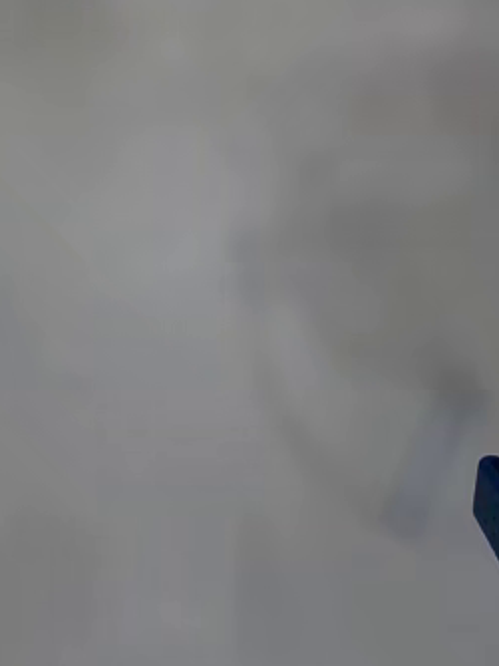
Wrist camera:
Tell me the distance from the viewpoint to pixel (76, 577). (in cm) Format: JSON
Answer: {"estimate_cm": 35.4}
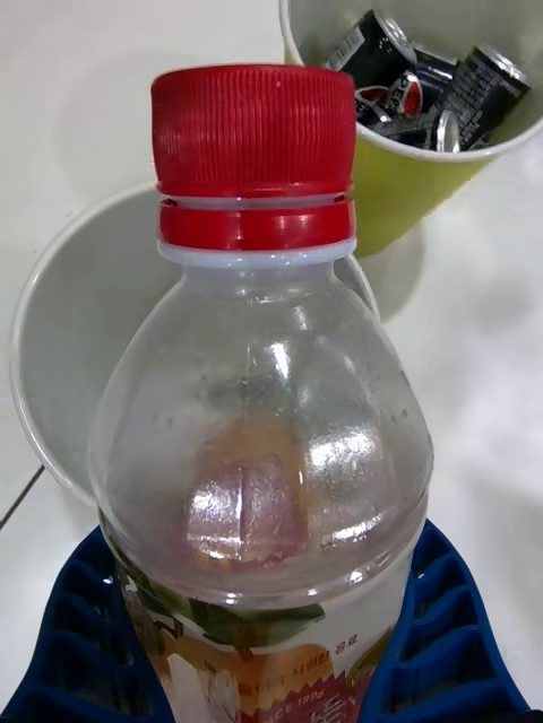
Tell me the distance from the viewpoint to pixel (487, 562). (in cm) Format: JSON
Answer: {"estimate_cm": 46.6}
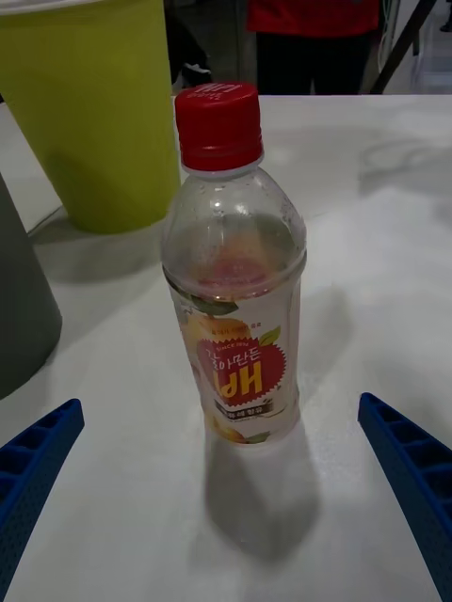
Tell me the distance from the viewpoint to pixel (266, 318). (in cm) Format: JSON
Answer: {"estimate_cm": 16.6}
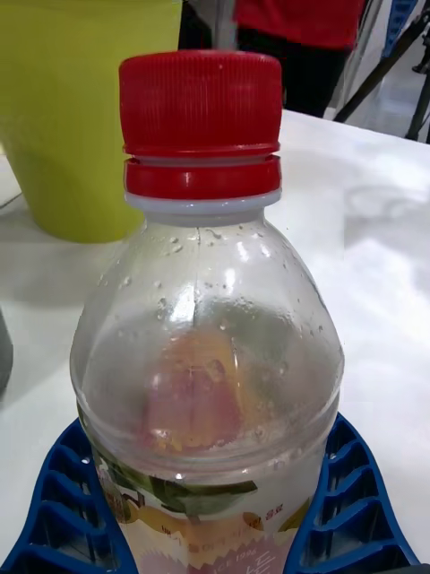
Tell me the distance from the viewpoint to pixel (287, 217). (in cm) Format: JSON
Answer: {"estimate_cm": 46.8}
